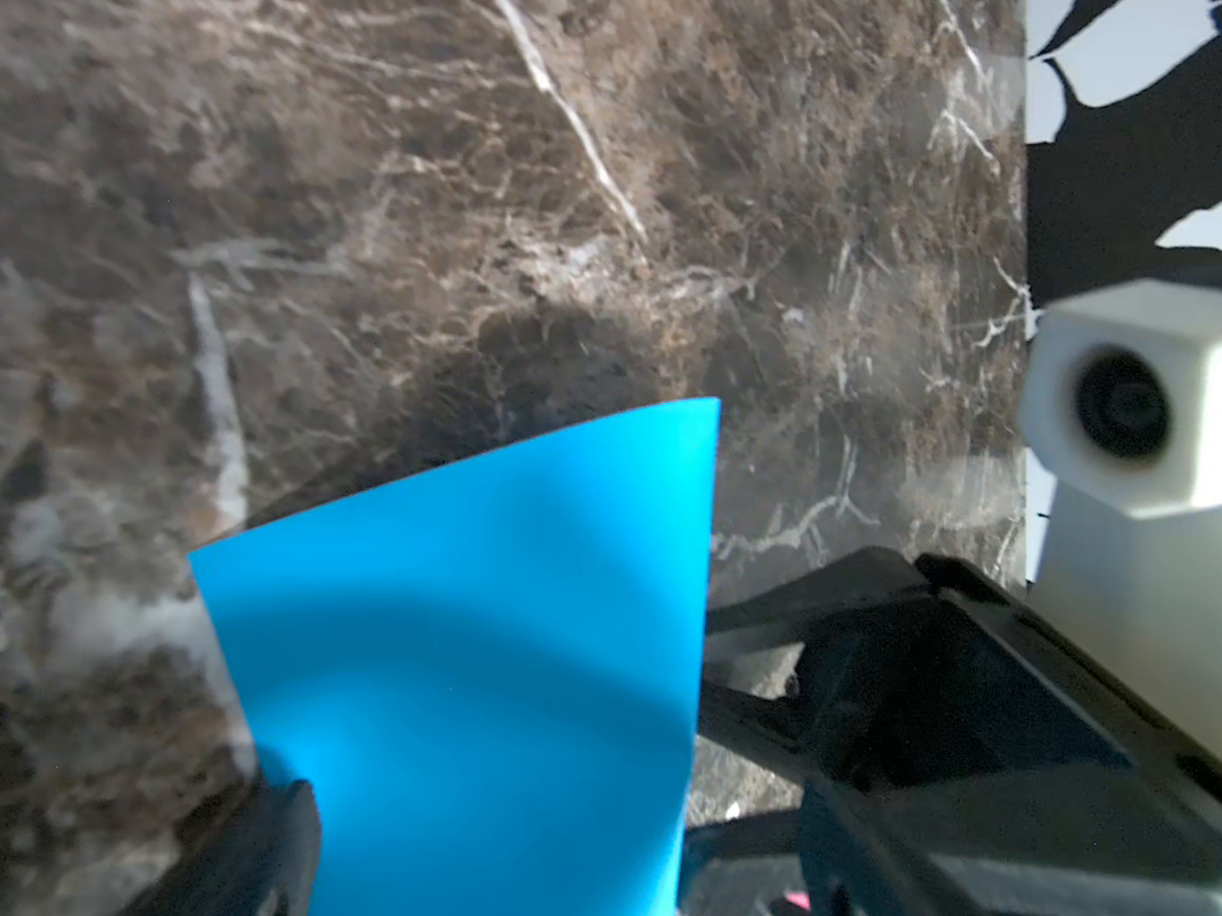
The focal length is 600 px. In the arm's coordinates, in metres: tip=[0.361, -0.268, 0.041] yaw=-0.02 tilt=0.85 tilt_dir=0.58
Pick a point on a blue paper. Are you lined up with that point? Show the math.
Blue paper: at (416, 668)
Going straight down, the gripper lands at: (451, 747)
Offset right in the picture: about -0.012 m
Offset up in the picture: about 0.020 m
Picture right, in the arm's axes = (cos(yaw), sin(yaw)) = (cos(-0.02), sin(-0.02)) = (1.000, -0.020)
Picture up, in the arm's axes = (-sin(yaw), cos(yaw)) = (0.020, 1.000)
Move = offset right * picture right + offset up * picture up = -0.012 * (1.000, -0.020) + 0.020 * (0.020, 1.000) = (-0.012, 0.020) m
Goal = tip + move = (0.361, -0.268) + (-0.012, 0.020) = (0.349, -0.248) m
Distance to move = sqrt((-0.012)^2 + 0.020^2) = 0.023 m
Lined up (within 0.02 m)? 0.023 >= 0.02, so no
